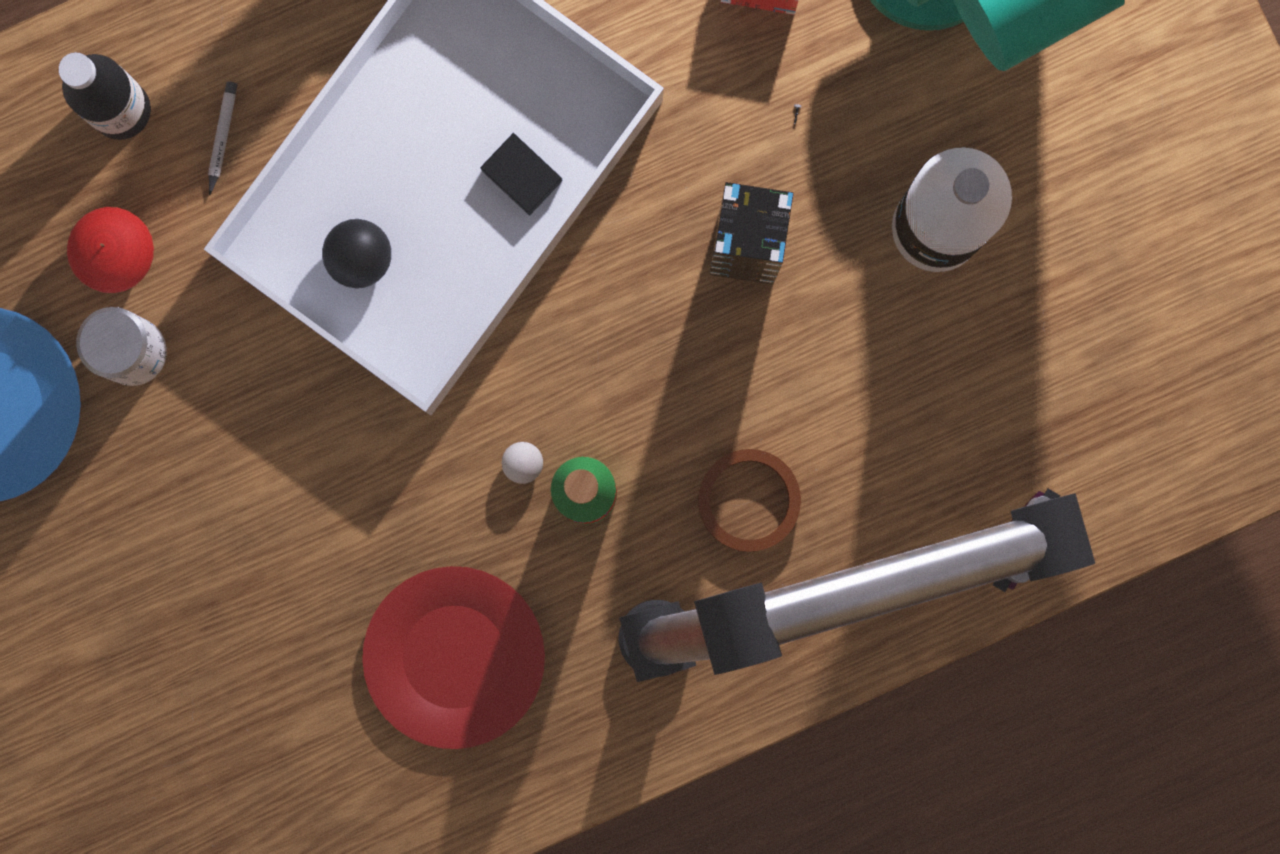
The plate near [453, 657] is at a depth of 9.5 feet.
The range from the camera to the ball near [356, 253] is 9.4 feet.
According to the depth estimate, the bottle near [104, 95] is 9.1 feet from the camera.
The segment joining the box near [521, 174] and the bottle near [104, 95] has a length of 1.3 feet.
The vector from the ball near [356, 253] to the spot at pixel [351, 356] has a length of 0.3 feet.
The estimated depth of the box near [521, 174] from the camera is 9.5 feet.
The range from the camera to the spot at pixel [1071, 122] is 9.6 feet.
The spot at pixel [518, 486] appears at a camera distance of 9.6 feet.
